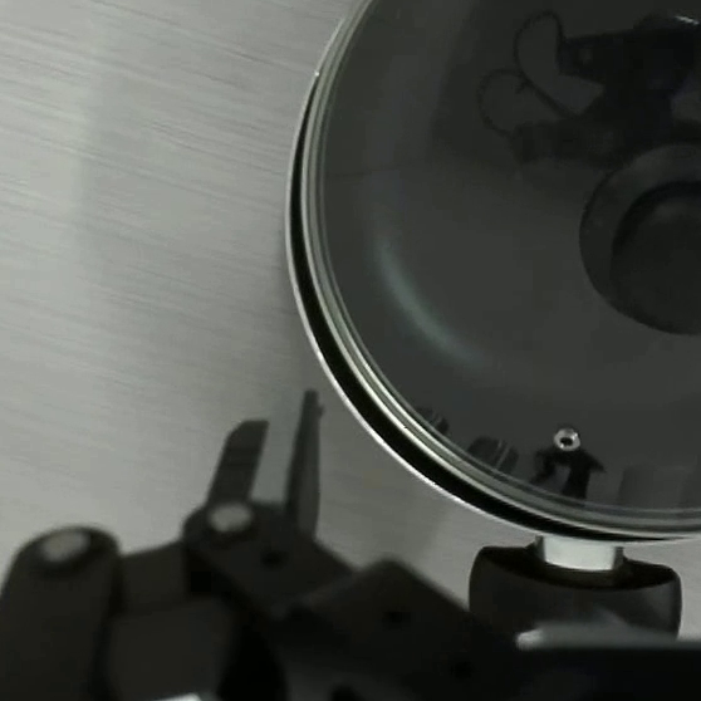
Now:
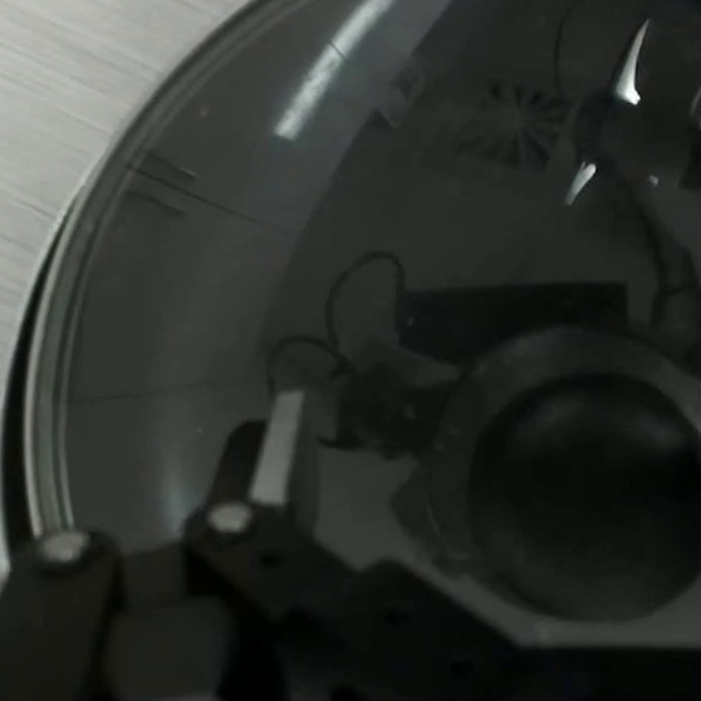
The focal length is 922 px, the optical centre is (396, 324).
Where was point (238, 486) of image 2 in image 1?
on the gripper
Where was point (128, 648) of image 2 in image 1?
on the gripper
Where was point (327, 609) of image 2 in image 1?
on the gripper
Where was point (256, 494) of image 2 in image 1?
on the gripper
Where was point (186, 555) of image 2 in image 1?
on the gripper
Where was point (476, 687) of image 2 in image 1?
on the gripper
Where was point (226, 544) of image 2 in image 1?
on the gripper
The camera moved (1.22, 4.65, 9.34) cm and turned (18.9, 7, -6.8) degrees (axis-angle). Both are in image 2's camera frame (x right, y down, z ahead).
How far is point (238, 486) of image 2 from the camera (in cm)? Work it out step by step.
Match in image 1: it moves with the camera, so can't triangulate
Estimated depth ≈ 13.2 cm
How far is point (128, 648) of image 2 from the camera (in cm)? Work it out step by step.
Match in image 1: it moves with the camera, so can't triangulate
Estimated depth ≈ 11.0 cm
